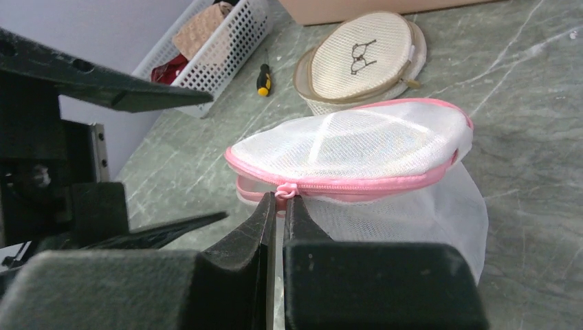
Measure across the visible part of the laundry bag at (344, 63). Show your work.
Real span ≈ 18.8 cm
Edges: (293, 76), (426, 45)
Span in pixels = √((426 − 293)² + (76 − 45)²) = 137 px
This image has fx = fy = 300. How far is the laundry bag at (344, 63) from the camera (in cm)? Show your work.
Depth = focal length × real span ÷ span in pixels = 300 × 18.8 ÷ 137 = 41.2 cm
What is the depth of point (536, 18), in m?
0.336
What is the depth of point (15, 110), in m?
0.154
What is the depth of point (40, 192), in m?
0.170
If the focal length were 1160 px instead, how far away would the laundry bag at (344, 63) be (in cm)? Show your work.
Depth = focal length × real span ÷ span in pixels = 1160 × 18.8 ÷ 137 = 159.2 cm
